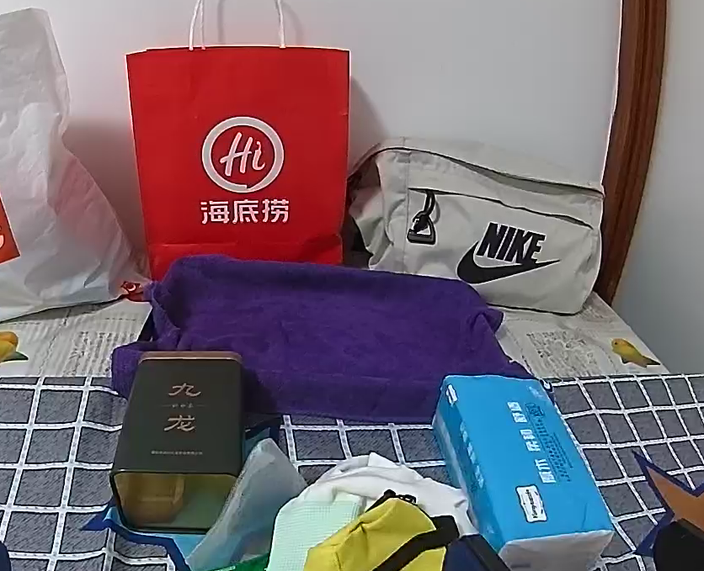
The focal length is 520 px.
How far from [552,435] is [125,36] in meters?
0.61

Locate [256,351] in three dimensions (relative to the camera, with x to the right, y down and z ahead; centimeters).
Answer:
(-8.7, 6.0, 46.6)

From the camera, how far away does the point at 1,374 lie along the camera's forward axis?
0.40 m

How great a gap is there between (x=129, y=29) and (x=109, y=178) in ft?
0.67

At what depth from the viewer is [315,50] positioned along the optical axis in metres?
0.50

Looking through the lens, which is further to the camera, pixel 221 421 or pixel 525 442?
pixel 525 442

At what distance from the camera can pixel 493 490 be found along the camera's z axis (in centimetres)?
29.6

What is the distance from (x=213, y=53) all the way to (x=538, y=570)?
521 millimetres

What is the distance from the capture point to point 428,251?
597 millimetres

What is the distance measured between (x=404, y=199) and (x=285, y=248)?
0.15 metres

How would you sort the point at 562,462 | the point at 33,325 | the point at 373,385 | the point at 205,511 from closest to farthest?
the point at 205,511
the point at 562,462
the point at 373,385
the point at 33,325

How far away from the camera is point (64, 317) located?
1.624ft

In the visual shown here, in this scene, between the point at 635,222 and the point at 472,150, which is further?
the point at 635,222

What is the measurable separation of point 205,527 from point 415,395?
194 mm

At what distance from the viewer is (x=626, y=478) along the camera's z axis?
0.40 metres

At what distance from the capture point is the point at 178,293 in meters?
0.52

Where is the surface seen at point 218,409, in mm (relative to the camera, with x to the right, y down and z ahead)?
(-85, 79, 316)

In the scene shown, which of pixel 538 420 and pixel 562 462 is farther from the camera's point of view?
pixel 538 420

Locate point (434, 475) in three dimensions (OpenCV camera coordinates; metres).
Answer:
(0.067, 0.140, 0.372)

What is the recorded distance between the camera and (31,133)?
0.40 metres

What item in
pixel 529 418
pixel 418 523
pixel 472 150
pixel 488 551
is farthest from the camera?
pixel 472 150

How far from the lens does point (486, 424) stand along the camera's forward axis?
0.35 meters

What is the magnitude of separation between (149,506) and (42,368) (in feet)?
0.73
